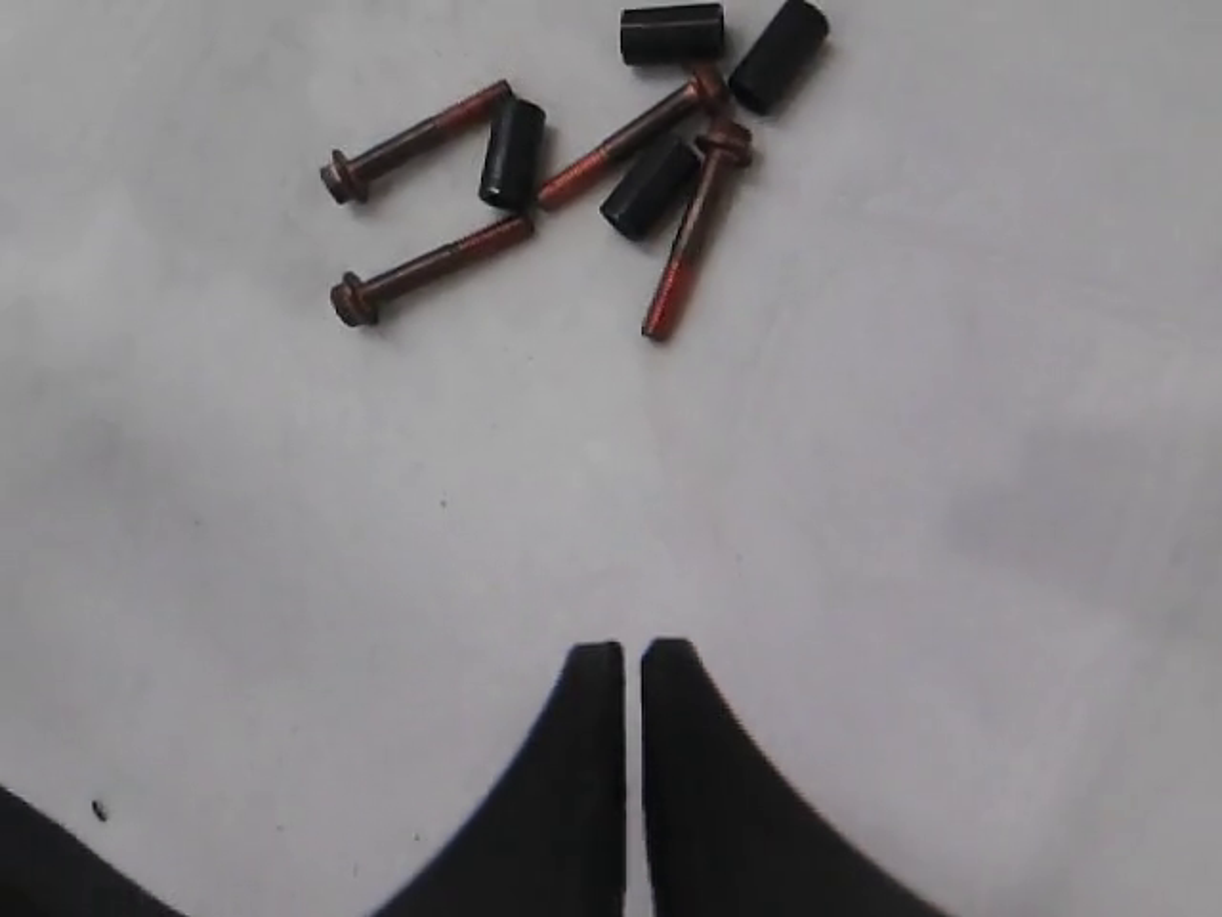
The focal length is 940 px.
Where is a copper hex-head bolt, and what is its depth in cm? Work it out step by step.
Location: (728, 142)
Edge pixels: (668, 338), (732, 120)
Size in the image = sqrt((732 - 668)^2 + (338 - 120)^2) = 227 px
Actual size: about 7.1 cm
Depth = focal length * actual size / size in the image = 940 * 7.1 / 227 = 29.4 cm
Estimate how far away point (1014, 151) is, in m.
0.29
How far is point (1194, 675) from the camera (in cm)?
26.3
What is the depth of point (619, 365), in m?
0.31
